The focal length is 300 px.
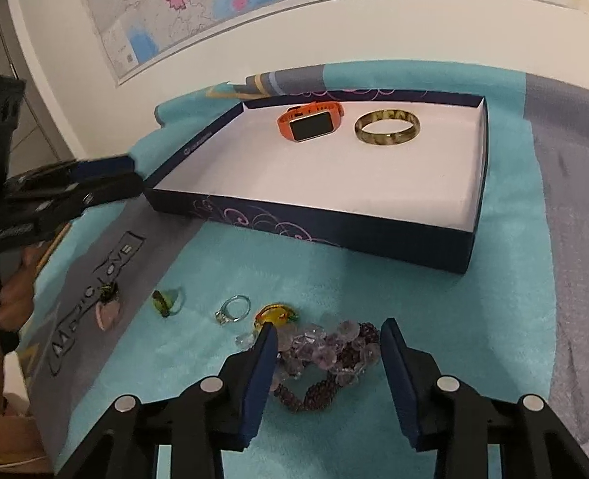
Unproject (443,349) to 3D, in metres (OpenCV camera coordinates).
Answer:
(0.066, 0.049, 0.114)

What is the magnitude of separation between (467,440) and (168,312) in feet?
0.60

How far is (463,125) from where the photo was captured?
9.09 inches

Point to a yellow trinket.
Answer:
(275, 314)

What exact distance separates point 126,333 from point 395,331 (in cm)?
18.4

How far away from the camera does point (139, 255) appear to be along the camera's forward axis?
0.24 metres

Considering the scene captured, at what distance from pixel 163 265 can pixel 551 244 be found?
0.27 metres

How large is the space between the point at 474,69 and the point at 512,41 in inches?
2.43

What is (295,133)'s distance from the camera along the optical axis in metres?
0.28

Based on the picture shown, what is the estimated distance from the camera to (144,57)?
51.3 centimetres

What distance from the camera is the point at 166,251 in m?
0.23

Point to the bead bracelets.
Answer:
[330,357]

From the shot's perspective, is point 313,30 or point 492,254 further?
point 313,30

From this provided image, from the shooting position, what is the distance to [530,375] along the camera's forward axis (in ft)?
0.29

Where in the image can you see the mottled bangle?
(388, 128)

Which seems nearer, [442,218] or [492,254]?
[492,254]

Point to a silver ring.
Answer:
[233, 310]

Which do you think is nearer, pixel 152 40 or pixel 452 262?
pixel 452 262

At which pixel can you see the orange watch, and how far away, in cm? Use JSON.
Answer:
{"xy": [309, 121], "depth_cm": 27.1}

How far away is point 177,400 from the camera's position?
69mm

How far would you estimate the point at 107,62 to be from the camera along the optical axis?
0.58 m

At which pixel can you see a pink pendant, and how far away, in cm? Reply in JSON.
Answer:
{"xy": [107, 309], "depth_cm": 20.7}

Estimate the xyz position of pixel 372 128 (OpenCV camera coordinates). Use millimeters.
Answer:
(73, -109, 266)
